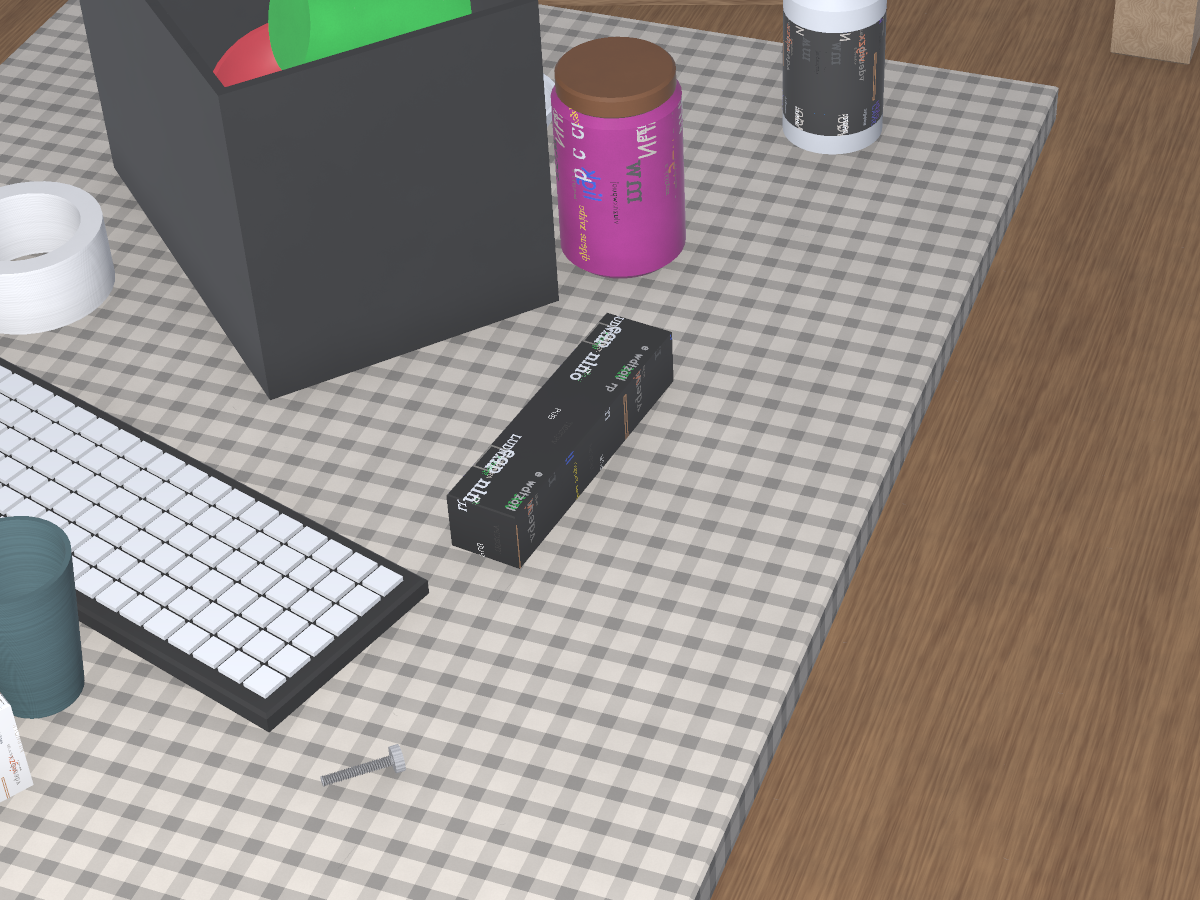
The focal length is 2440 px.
(1) Estimate, in the real 3D scene, the distance from the jar seen at (619,157) to the bolt seen at (369,766).
[A] 1.01 m
[B] 0.45 m
[C] 0.30 m
[D] 0.68 m
Solution: B
(2) Which is at a greater distance from the camera, the keyboard seen at (193,556) or pixel (850,614)?
[A] the keyboard seen at (193,556)
[B] pixel (850,614)
Solution: B
(3) Which one is farther, camera-wise: the jar seen at (619,157) or the bolt seen at (369,766)?
[A] the jar
[B] the bolt
Solution: A
(4) Guess how far the box seen at (560,440) is from the lens.
[A] 1.40 m
[B] 0.16 m
[C] 0.33 m
[D] 0.68 m
Solution: A
(5) Which is closer: pixel (291,648), pixel (1063,704)?
[A] pixel (1063,704)
[B] pixel (291,648)
Solution: B
(6) How far off is pixel (1017,301) from whoever took this picture?
[A] 4.77 m
[B] 2.88 m
[C] 1.74 m
[D] 7.90 m
Solution: B
(7) Pixel (917,60): less than 7 m from camera?
[A] No
[B] Yes
Solution: B
